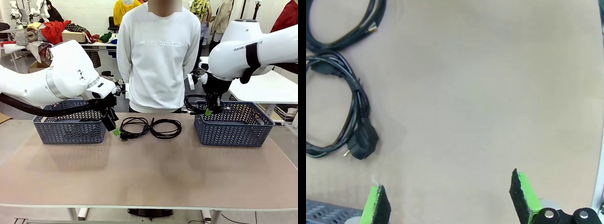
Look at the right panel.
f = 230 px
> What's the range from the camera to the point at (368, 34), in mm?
307 millimeters
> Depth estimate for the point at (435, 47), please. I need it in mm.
305 millimeters
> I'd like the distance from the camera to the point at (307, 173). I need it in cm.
29.6 centimeters
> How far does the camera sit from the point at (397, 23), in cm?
30.8 centimeters
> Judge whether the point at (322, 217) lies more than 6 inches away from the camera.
yes
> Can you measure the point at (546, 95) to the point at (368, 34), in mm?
272 millimeters
